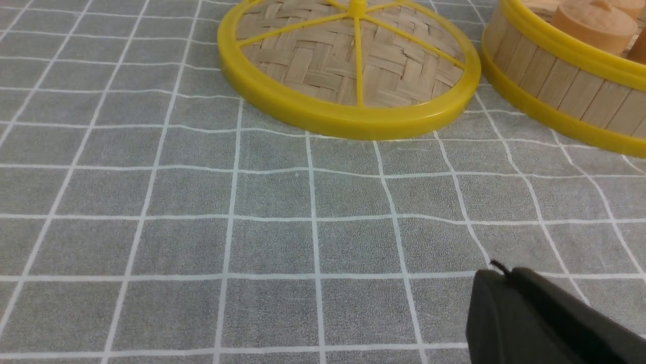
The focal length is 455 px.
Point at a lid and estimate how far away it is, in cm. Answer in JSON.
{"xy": [349, 61], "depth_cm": 34.5}
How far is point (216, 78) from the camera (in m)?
0.359
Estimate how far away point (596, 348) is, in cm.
8.4
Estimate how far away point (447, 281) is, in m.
0.249
